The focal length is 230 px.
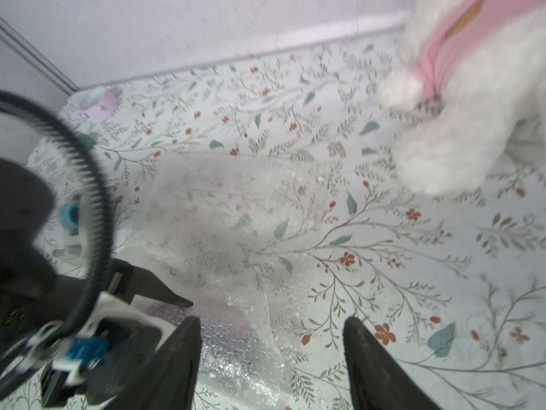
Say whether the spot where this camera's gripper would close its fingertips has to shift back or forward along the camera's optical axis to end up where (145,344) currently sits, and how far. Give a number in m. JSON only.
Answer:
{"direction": "forward", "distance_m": 0.059}

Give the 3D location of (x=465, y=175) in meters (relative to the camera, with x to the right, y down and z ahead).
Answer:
(0.176, -0.026, 0.209)

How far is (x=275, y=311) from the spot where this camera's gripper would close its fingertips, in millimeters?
188

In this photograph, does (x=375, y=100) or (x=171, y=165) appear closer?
(x=375, y=100)

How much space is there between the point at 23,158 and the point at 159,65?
44.9 centimetres

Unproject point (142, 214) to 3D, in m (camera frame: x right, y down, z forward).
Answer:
(-0.226, 0.015, 0.395)

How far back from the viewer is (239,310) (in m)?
0.283

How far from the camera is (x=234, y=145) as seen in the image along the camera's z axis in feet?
1.308

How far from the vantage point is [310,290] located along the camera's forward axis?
27.0 cm

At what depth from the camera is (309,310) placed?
0.262 m

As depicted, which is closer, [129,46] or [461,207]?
[461,207]

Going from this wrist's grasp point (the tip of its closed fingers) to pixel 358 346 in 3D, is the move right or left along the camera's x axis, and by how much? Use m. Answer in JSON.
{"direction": "right", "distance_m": 0.030}

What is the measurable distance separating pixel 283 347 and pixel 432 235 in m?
0.202

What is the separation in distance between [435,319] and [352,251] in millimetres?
96

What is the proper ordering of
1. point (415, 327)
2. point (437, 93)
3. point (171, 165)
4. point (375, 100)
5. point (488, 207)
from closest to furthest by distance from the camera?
1. point (415, 327)
2. point (488, 207)
3. point (437, 93)
4. point (375, 100)
5. point (171, 165)

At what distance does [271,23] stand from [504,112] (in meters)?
0.435

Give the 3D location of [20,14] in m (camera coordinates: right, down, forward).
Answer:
(-0.617, -0.433, 0.546)

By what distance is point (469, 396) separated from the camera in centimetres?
20.0

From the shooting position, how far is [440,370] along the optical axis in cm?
21.2

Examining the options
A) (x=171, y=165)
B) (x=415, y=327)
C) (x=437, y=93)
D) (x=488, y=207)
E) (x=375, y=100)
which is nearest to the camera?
(x=415, y=327)

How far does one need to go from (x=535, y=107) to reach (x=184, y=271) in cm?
43.2

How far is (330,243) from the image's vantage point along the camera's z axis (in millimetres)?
285

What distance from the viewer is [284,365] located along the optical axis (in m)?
0.247

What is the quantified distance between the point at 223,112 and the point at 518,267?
0.460m

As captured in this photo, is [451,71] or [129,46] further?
[129,46]

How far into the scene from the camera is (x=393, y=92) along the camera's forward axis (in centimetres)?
31.5

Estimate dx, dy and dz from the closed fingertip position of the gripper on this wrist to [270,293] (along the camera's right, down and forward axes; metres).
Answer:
(-0.004, 0.051, 0.185)
